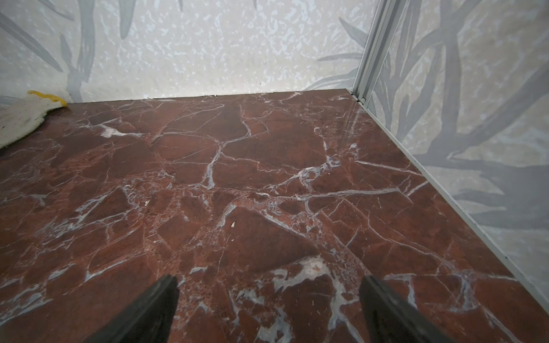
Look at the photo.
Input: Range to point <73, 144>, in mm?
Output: 282 millimetres
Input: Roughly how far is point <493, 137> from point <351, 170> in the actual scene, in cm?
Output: 17.0 centimetres
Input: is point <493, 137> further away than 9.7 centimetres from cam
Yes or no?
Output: Yes
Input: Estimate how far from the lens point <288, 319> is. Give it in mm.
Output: 148 millimetres
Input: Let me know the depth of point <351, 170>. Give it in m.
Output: 0.254 metres
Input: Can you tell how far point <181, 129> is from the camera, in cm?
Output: 31.0 centimetres
